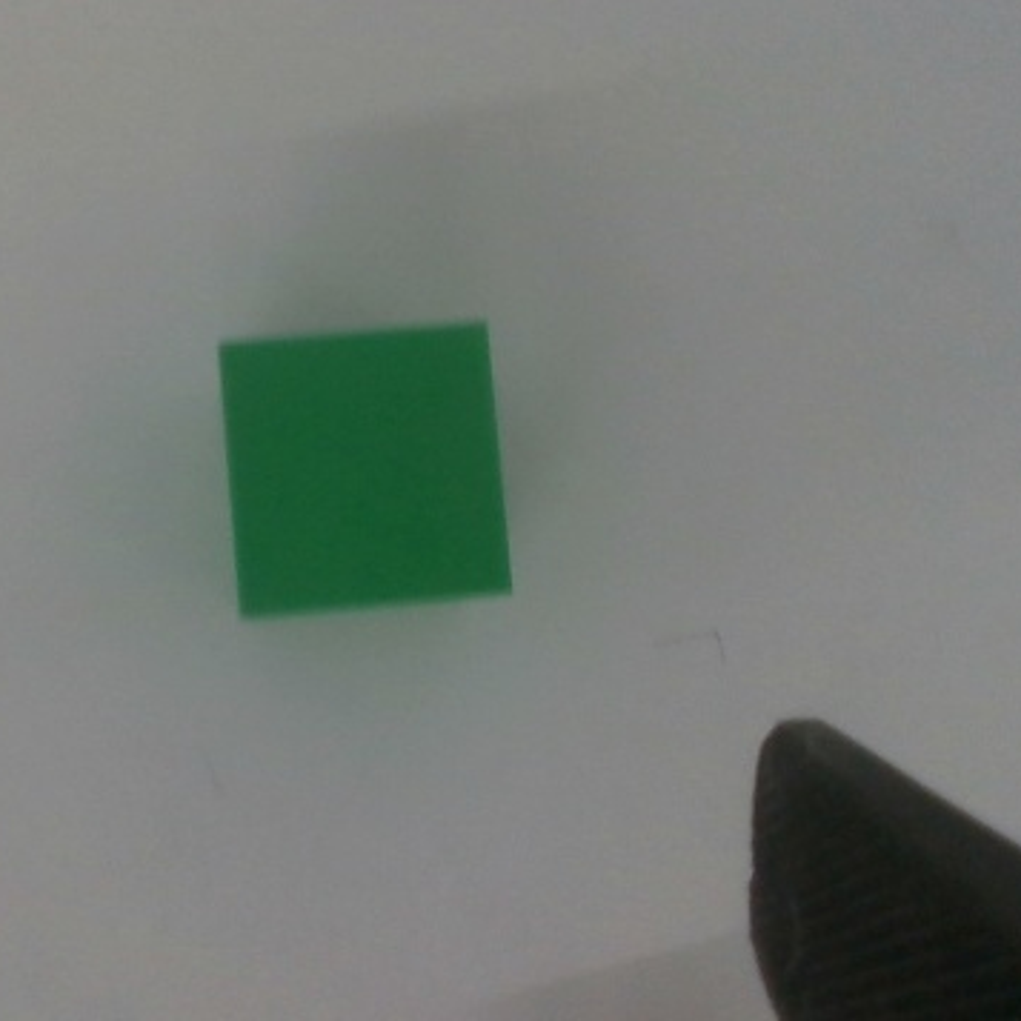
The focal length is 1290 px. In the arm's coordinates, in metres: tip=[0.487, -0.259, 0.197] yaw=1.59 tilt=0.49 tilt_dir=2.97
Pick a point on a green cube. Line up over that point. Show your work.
Green cube: at (364, 444)
Spot straight below the gripper: (281, 737)
Gap right in the image ≈ 0.013 m
Gap up in the image ≈ 0.053 m
Image right, in the arm's axes = (cos(yaw), sin(yaw)) = (cos(1.59), sin(1.59)) = (-0.019, 1.000)
Image up, in the arm's axes = (-sin(yaw), cos(yaw)) = (-1.000, -0.019)
Move = gap right × image right + gap up × image up = 0.013 × (-0.019, 1.000) + 0.053 × (-1.000, -0.019) = (-0.053, 0.012) m
New position = tip + move = (0.487, -0.259) + (-0.053, 0.012) = (0.434, -0.247) m
Length of the move = √((-0.053)² + 0.012²) = 0.054 m
Already lined up (within 0.02 m)? 0.054 ≥ 0.02, so no
